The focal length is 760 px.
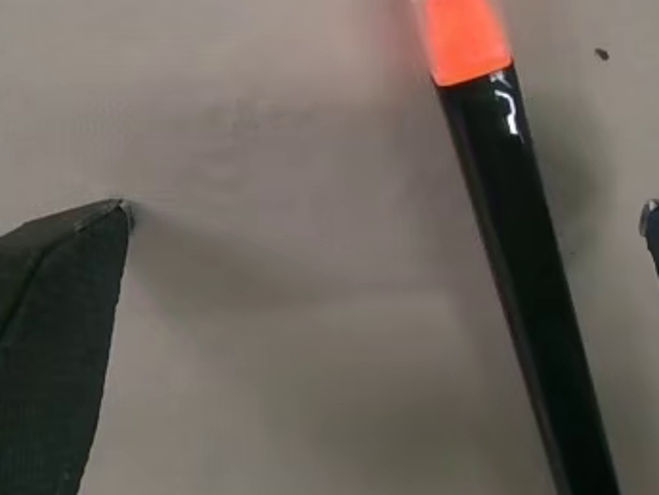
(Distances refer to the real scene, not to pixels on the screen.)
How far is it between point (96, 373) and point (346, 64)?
0.050 m

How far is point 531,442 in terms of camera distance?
0.387 feet

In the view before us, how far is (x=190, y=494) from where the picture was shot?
116 millimetres

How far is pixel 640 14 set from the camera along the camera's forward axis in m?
0.100

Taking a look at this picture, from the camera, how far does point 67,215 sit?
9.2cm

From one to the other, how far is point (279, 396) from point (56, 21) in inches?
2.40

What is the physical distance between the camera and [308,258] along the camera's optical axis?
0.355 ft

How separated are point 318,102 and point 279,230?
19 mm

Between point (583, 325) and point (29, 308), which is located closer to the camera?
point (29, 308)

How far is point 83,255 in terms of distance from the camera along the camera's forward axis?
84mm

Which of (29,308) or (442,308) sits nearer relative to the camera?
(29,308)

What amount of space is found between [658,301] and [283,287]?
5.5cm

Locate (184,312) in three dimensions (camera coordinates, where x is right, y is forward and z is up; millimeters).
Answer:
(-21, 109, -9)

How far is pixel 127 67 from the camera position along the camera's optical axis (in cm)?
9.9

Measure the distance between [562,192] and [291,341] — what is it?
0.144 ft

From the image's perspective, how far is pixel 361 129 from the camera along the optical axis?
10.3 centimetres

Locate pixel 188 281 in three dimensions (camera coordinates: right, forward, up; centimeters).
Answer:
(-2.0, 10.8, -0.5)

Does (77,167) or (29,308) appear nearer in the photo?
(29,308)

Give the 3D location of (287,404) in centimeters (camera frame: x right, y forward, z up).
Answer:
(-0.6, 11.4, -2.3)

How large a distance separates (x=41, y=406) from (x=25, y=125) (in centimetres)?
4.4

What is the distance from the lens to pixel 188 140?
102 mm
